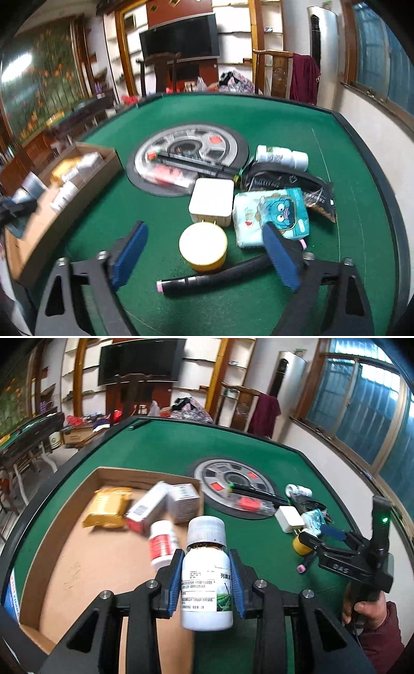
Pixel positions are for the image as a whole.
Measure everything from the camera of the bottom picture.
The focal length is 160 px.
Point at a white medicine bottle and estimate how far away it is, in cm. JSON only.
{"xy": [206, 586], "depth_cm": 8.8}
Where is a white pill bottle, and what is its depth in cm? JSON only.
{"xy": [162, 544], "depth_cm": 17.1}
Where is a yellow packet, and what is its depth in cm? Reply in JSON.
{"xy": [108, 506], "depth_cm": 19.3}
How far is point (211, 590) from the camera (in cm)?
8.7
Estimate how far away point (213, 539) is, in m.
0.112
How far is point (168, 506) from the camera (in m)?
0.244
